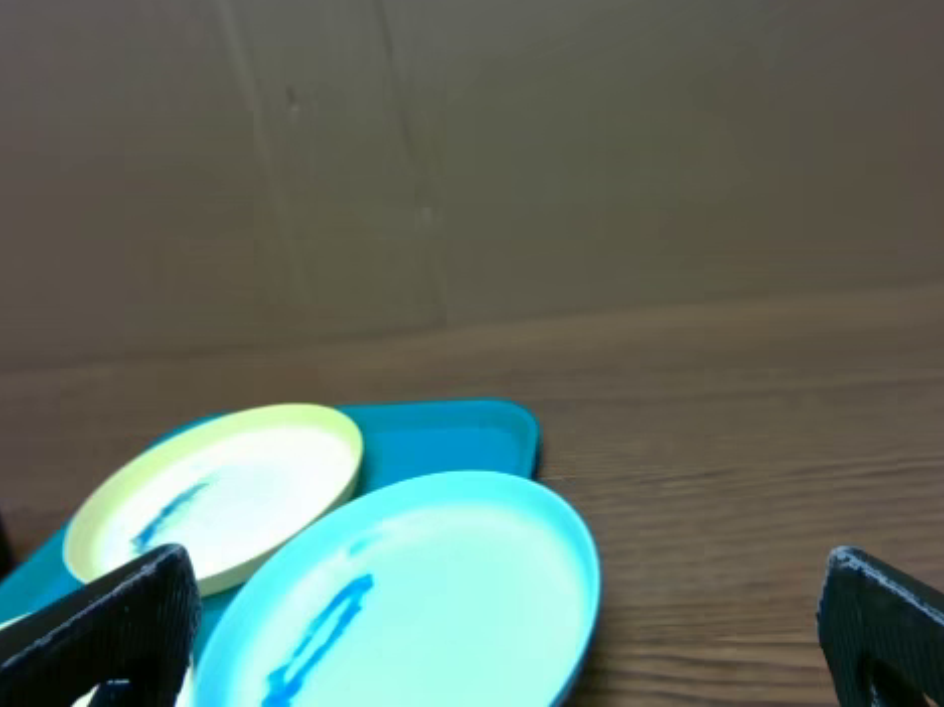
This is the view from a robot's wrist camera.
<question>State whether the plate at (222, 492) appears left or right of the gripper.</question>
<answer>Left.</answer>
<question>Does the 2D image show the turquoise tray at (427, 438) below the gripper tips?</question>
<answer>No.</answer>
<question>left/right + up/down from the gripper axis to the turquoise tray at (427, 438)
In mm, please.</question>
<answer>Left 57 mm; down 182 mm.</answer>
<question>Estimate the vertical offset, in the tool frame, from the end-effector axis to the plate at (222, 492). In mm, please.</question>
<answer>Down 203 mm.</answer>
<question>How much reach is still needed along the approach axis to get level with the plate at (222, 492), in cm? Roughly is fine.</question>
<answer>28 cm.</answer>
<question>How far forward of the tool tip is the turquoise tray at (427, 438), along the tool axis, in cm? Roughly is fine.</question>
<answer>32 cm.</answer>
